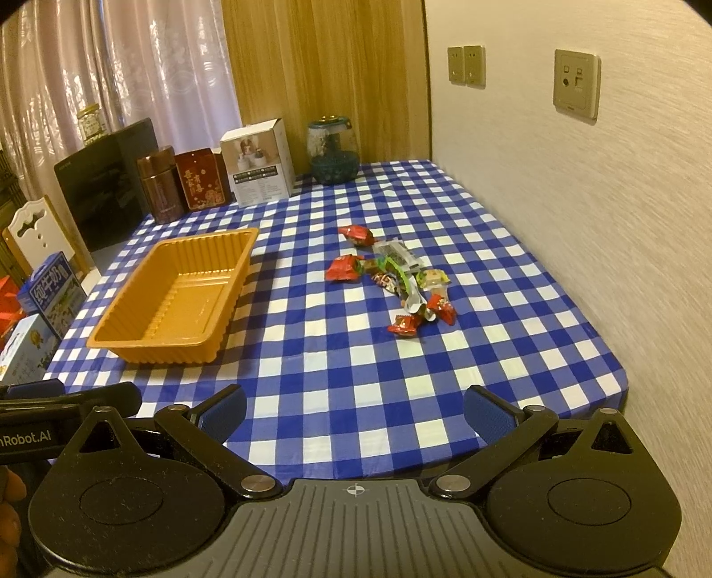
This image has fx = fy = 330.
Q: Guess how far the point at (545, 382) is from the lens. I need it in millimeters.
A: 315 mm
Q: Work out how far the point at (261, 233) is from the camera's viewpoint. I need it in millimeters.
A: 647 mm
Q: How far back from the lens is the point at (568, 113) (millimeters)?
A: 311 mm
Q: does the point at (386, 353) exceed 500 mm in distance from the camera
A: Nope
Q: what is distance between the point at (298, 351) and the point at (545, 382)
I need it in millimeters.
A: 289 mm
